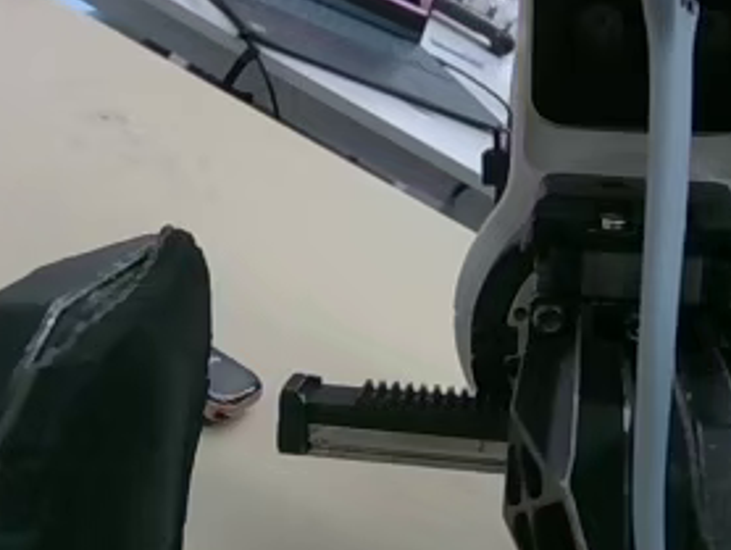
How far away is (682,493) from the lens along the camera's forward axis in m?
0.110

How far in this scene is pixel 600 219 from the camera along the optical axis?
6.83 inches

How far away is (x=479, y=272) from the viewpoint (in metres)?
0.194

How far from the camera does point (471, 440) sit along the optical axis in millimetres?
208

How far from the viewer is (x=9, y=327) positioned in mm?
75

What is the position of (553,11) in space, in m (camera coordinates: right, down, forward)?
(0.030, -0.042, 0.162)

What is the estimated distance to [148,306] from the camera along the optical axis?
8.4 cm

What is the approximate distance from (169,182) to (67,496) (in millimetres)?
450

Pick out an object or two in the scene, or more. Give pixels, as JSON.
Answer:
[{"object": "strap", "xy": [653, 356]}]

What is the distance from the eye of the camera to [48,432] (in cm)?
6.6

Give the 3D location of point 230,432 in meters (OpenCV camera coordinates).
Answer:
(-0.044, 0.051, 0.350)

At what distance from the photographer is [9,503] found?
62 millimetres
